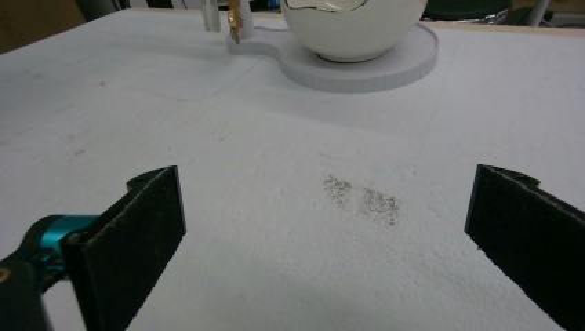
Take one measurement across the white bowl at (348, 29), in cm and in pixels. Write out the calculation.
True span ≈ 10.4 cm
Edges: (291, 31), (407, 31)
Span in the image = 407 - 291 = 116 px
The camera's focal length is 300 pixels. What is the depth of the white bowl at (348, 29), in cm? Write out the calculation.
Depth = focal length × true span / span in the image = 300 × 10.4 / 116 = 26.9 cm
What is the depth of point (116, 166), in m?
0.24
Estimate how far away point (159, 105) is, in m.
0.30
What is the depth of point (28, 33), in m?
1.45
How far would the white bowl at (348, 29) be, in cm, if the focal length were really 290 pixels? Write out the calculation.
Depth = focal length × true span / span in the image = 290 × 10.4 / 116 = 26.0 cm
